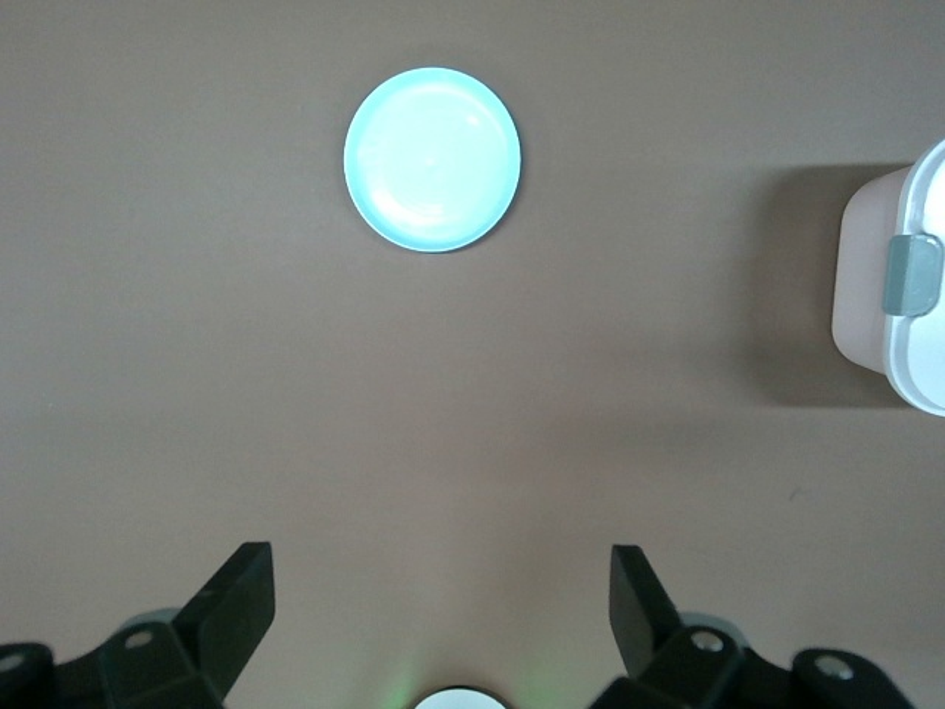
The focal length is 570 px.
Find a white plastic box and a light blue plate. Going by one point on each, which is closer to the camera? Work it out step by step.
White plastic box: pixel (888, 299), depth ≈ 47.0 cm
Light blue plate: pixel (431, 146), depth ≈ 60.3 cm
Compare the depths: 47.0 < 60.3
Closer to the camera: white plastic box
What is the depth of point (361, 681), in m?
0.72
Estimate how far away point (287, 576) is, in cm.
70.3
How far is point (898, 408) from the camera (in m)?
0.63
